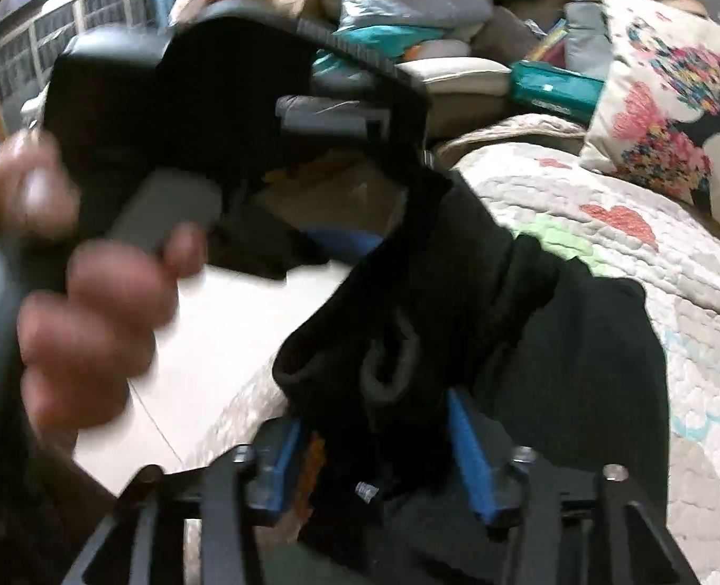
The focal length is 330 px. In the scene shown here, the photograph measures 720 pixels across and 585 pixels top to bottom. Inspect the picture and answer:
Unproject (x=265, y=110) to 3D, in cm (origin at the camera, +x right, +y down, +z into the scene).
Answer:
(-3.0, -5.6, 8.6)

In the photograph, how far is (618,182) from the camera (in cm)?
28.0

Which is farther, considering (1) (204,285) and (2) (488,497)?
(1) (204,285)

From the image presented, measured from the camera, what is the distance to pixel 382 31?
436mm

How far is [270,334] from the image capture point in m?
0.674

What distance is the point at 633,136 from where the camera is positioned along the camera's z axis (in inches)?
9.86

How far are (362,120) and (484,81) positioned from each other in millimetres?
418

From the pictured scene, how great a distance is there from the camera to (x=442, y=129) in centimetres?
44.9

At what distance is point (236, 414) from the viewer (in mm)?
206

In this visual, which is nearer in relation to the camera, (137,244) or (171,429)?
(137,244)

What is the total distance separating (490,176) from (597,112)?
201 mm

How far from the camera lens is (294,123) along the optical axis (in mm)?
100

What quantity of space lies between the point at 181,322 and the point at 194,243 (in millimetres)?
775

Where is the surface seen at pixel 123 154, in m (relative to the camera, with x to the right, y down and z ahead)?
(-0.070, -0.041, 0.071)

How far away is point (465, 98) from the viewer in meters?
0.408

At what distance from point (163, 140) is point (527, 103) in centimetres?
50.4

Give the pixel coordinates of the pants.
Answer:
[568, 355]

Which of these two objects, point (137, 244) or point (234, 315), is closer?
point (137, 244)
